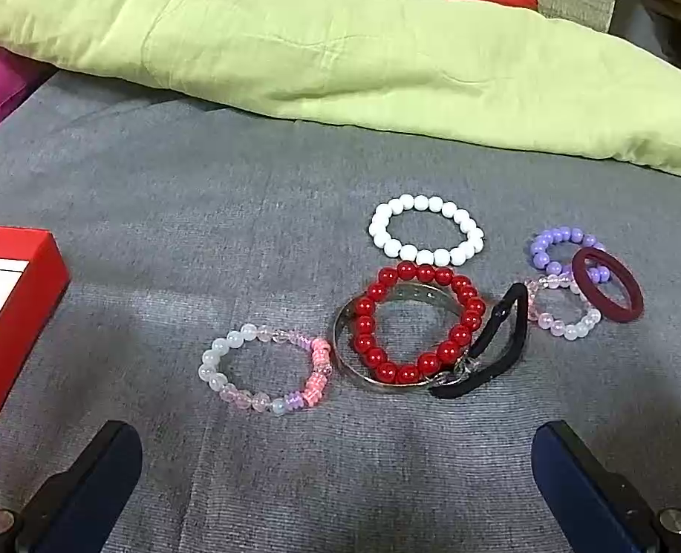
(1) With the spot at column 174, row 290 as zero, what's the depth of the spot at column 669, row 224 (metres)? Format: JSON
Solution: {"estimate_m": 0.087}
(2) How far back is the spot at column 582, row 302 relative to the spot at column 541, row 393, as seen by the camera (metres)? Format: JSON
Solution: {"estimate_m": 0.043}
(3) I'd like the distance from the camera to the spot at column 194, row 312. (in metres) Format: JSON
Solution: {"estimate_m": 0.211}
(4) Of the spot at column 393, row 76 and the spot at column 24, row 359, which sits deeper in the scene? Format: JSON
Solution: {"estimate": "spot at column 393, row 76"}
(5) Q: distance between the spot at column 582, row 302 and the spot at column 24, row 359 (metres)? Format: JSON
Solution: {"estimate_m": 0.286}
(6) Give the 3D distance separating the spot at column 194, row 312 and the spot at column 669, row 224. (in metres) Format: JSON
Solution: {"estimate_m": 0.362}
